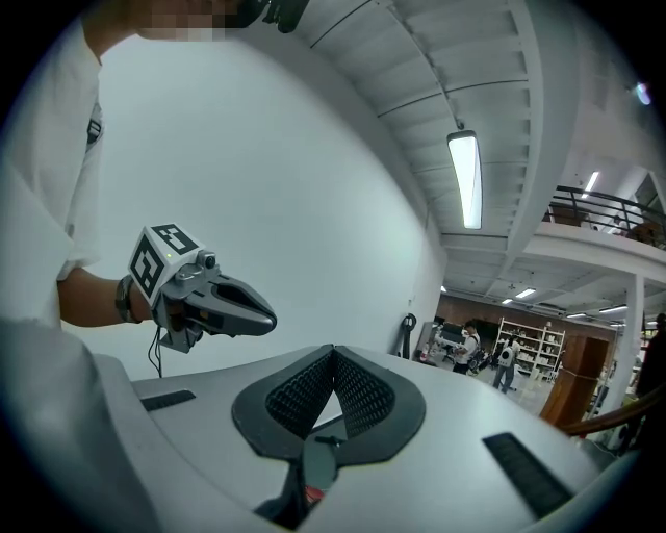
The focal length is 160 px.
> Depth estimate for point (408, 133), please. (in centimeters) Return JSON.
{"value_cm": 101.5}
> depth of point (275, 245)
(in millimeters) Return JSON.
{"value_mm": 610}
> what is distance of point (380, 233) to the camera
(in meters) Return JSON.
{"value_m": 1.092}
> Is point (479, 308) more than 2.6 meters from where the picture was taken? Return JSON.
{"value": true}
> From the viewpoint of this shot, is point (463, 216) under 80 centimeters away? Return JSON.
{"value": false}
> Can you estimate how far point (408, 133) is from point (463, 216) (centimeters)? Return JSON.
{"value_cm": 93.8}
